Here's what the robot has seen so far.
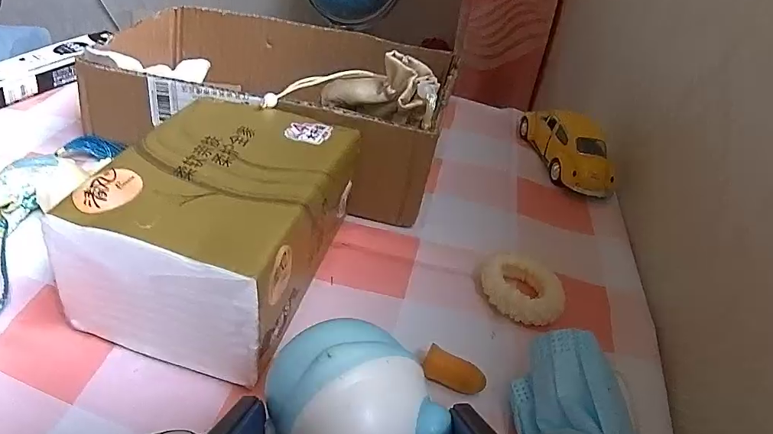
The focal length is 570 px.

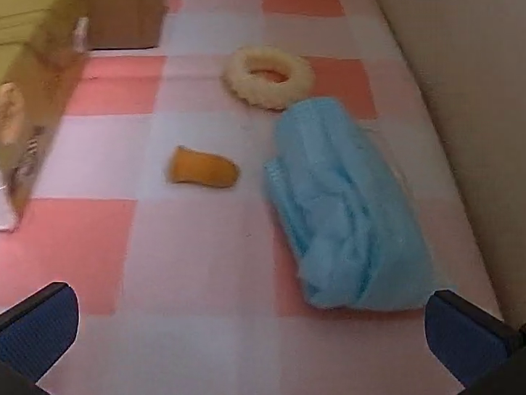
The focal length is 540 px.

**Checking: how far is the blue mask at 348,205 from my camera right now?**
17.3 cm

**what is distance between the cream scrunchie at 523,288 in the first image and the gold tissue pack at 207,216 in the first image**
16.7 cm

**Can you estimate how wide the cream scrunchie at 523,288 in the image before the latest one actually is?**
4.9 cm

